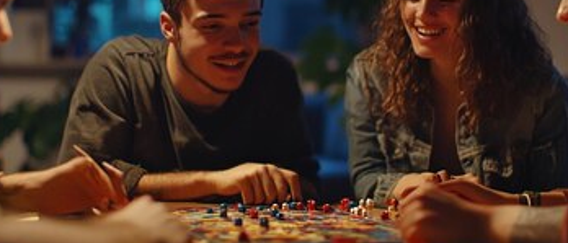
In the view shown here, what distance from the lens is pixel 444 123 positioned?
8.43 ft

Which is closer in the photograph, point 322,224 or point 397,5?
point 322,224

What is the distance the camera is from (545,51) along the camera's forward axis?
2.64 metres

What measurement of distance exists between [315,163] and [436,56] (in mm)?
455

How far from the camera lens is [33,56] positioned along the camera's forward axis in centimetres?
568

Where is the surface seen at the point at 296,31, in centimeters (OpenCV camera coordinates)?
(7, -51, 601)

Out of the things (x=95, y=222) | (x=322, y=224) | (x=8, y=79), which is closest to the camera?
(x=95, y=222)

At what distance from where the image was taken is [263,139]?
271 centimetres

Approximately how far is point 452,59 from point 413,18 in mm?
139

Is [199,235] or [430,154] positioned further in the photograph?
[430,154]

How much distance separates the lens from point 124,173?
2476 millimetres

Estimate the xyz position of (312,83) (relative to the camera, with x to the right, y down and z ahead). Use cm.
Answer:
(14, -19, 532)

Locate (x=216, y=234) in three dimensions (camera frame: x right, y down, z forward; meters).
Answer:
(-0.12, 0.20, 1.87)

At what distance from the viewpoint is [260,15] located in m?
2.52

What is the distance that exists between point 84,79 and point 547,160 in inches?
45.3

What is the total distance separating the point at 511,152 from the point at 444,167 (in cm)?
18

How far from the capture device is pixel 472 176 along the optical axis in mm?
2388

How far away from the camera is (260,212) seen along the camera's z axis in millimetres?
2157

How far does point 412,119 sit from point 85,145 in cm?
78

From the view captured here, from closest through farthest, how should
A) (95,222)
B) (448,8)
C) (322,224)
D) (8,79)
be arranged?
1. (95,222)
2. (322,224)
3. (448,8)
4. (8,79)

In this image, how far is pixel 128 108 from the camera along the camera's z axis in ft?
8.58

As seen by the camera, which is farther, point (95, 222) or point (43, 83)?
point (43, 83)

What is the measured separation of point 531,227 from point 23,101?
13.0 feet
